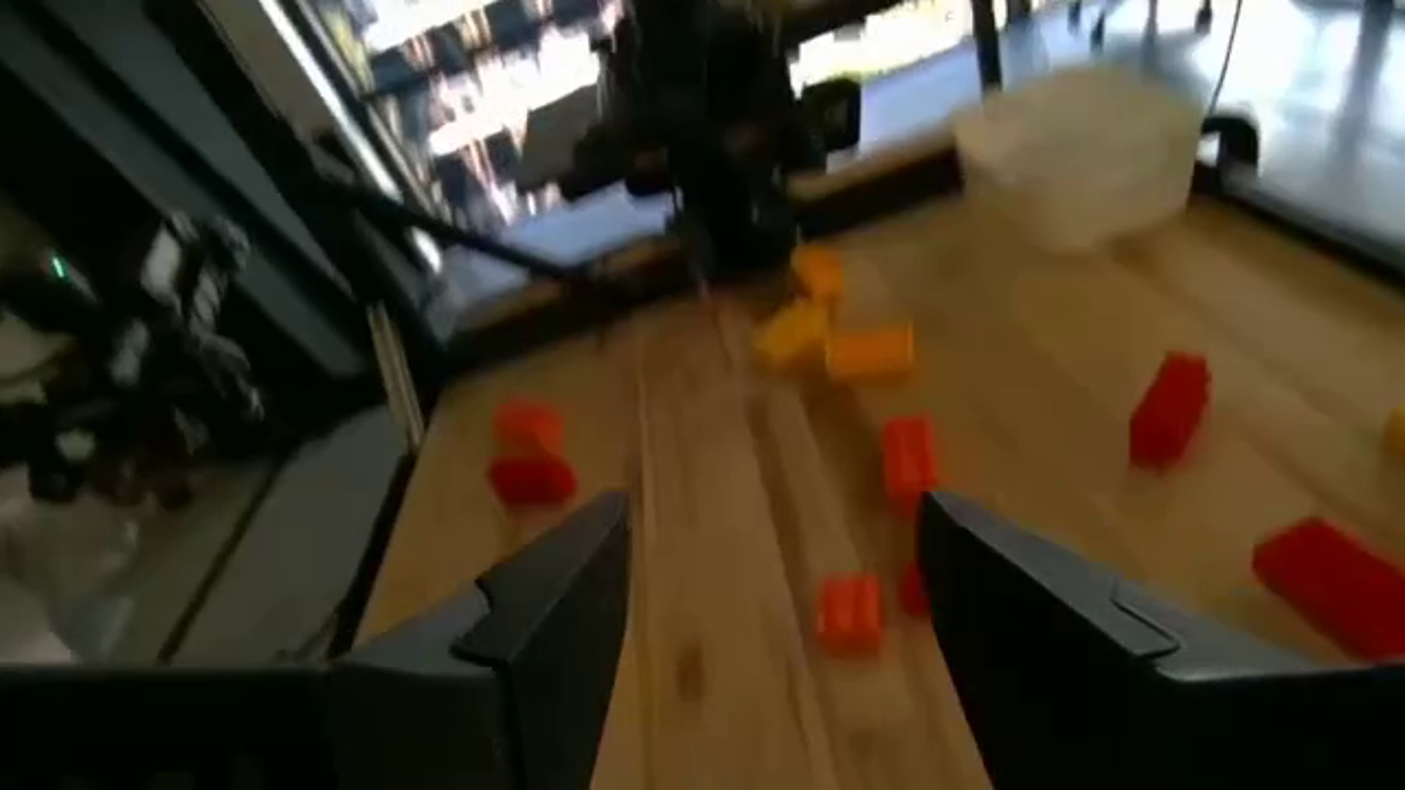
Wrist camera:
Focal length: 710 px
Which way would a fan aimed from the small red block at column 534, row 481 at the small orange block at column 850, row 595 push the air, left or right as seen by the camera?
Right
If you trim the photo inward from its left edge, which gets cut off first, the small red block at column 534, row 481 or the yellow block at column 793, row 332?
The small red block
